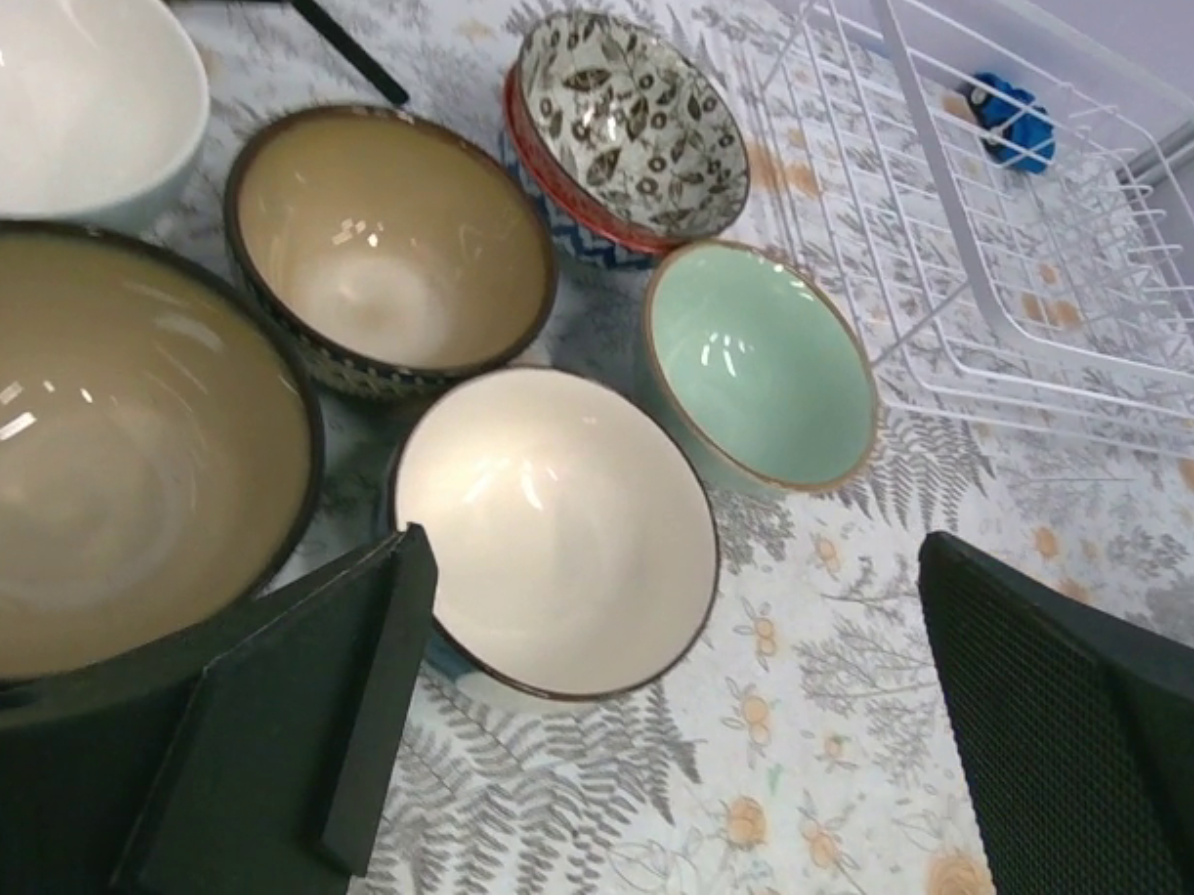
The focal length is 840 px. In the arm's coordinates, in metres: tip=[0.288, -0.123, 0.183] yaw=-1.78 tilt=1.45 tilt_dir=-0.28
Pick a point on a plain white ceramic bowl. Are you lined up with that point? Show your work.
Plain white ceramic bowl: at (30, 104)
Spot straight below the gripper: (405, 730)
Gap right in the image: about -0.165 m
Gap up in the image: about 0.180 m
Image right, in the arm's axes = (cos(yaw), sin(yaw)) = (cos(-1.78), sin(-1.78)) = (-0.208, -0.978)
Image up, in the arm's axes = (-sin(yaw), cos(yaw)) = (0.978, -0.208)
Move = gap right * image right + gap up * image up = -0.165 * (-0.208, -0.978) + 0.180 * (0.978, -0.208) = (0.210, 0.124) m
Goal = tip + move = (0.288, -0.123) + (0.210, 0.124) = (0.498, 0.001) m
Distance to move = sqrt(0.210^2 + 0.124^2) = 0.244 m
Lined up (within 0.02 m)? 0.244 >= 0.02, so no
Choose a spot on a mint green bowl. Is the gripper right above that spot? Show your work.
Mint green bowl: at (755, 378)
Spot straight below the gripper: (405, 730)
Gap right in the image: about 0.126 m
Gap up in the image: about 0.170 m
Image right, in the arm's axes = (cos(yaw), sin(yaw)) = (cos(-1.78), sin(-1.78)) = (-0.208, -0.978)
Image up, in the arm's axes = (-sin(yaw), cos(yaw)) = (0.978, -0.208)
Move = gap right * image right + gap up * image up = 0.126 * (-0.208, -0.978) + 0.170 * (0.978, -0.208) = (0.140, -0.159) m
Goal = tip + move = (0.288, -0.123) + (0.140, -0.159) = (0.428, -0.282) m
Distance to move = sqrt(0.140^2 + (-0.159)^2) = 0.212 m
Lined up (within 0.02 m)? 0.212 >= 0.02, so no
